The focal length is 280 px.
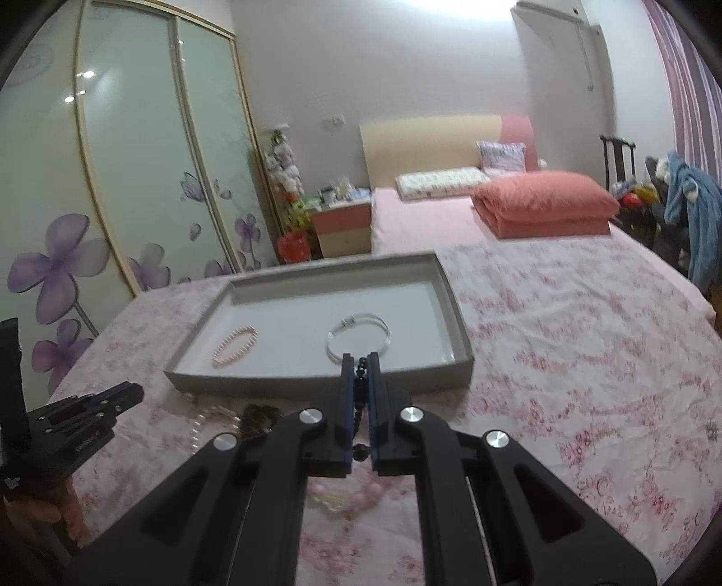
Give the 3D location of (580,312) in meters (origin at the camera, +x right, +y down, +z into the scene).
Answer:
(0.267, 0.021, 0.256)

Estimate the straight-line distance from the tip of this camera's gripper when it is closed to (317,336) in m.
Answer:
0.198

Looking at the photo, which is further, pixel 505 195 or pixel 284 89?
pixel 284 89

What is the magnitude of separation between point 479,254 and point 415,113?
2017 millimetres

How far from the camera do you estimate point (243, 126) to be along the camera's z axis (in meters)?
1.824

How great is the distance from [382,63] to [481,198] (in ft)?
4.737

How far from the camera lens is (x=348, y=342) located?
0.303m

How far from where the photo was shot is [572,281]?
309 millimetres

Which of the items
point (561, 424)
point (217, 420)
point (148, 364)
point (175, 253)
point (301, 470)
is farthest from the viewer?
point (175, 253)

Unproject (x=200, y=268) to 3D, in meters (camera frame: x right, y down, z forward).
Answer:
(-0.894, -0.144, 1.372)

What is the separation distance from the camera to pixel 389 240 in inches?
51.93

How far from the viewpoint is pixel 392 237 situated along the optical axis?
1344 millimetres

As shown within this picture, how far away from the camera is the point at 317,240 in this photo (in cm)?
224.3

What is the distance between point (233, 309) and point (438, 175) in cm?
189.8

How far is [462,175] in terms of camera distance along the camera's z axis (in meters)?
1.810

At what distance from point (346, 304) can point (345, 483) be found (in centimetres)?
23.3

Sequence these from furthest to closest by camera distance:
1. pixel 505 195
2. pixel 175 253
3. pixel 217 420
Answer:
1. pixel 175 253
2. pixel 505 195
3. pixel 217 420

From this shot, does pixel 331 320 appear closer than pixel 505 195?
Yes

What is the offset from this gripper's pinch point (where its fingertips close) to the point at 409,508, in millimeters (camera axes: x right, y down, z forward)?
(32, 108, 14)

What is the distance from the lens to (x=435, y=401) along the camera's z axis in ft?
0.713

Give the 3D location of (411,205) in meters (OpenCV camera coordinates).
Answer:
(0.326, -0.565, 1.687)

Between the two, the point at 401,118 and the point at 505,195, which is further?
the point at 401,118

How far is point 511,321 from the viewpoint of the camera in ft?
0.907

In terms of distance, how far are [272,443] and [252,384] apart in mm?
199

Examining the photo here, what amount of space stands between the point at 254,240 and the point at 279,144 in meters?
0.788

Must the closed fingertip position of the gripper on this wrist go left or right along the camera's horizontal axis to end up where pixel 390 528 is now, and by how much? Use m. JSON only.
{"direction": "right", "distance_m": 0.019}

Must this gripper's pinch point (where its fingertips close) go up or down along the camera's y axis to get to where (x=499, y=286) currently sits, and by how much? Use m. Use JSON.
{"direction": "up", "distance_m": 0.047}
